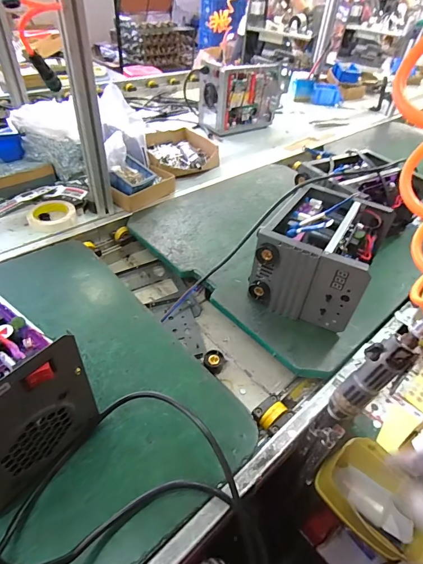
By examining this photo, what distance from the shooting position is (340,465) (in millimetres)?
570

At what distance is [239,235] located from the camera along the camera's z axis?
819mm

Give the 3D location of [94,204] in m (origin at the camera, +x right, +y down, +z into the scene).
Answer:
(-0.287, -0.189, 0.839)

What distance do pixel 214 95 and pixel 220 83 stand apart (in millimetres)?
58

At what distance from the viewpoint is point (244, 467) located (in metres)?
0.44

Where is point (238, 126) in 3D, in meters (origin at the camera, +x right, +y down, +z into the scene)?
(0.104, -0.592, 1.301)

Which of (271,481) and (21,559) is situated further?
(271,481)

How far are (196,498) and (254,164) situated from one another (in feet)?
3.13

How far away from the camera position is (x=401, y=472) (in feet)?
0.95

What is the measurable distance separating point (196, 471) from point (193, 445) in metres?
0.03

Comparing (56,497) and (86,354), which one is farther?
(86,354)

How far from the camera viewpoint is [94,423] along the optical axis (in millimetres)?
449

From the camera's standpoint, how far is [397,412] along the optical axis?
20.12 inches

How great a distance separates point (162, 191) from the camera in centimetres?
93.2

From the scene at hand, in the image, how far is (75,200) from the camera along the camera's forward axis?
33.33 inches

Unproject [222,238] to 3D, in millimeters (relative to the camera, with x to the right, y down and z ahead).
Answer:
(26, -103, 808)

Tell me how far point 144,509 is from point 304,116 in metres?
1.54

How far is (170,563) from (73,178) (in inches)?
35.00

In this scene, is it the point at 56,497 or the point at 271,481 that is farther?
the point at 271,481

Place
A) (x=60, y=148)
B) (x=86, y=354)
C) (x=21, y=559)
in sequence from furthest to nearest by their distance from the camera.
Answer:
(x=60, y=148)
(x=86, y=354)
(x=21, y=559)

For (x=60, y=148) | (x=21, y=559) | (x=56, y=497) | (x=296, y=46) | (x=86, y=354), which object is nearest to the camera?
(x=21, y=559)

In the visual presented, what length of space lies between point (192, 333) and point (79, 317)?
0.22 metres

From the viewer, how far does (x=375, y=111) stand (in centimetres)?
163.1
